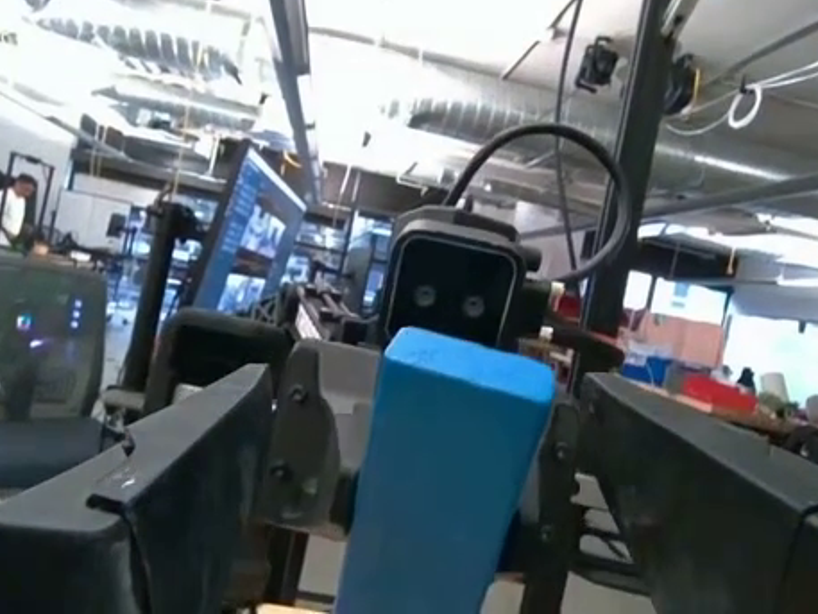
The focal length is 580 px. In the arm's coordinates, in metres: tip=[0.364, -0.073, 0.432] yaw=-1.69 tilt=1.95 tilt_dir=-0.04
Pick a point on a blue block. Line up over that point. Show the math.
Blue block: at (464, 396)
Spot straight below the gripper: (420, 492)
Offset right in the picture ≈ 0.003 m
Offset up in the picture ≈ -0.011 m (measured parallel to the ground, though from here the point appears above the landing spot)
Picture right, in the arm's axes = (cos(yaw), sin(yaw)) = (cos(-1.69), sin(-1.69)) = (-0.119, -0.993)
Picture up, in the arm's axes = (-sin(yaw), cos(yaw)) = (0.993, -0.119)
Move = offset right × picture right + offset up × picture up = 0.003 × (-0.119, -0.993) + (-0.011) × (0.993, -0.119) = (-0.011, -0.002) m
Goal = tip + move = (0.364, -0.073) + (-0.011, -0.002) = (0.353, -0.075) m
Distance to move = √((-0.011)² + (-0.002)²) = 0.011 m
Lined up before moving (within 0.02 m)? 0.011 < 0.02, so yes
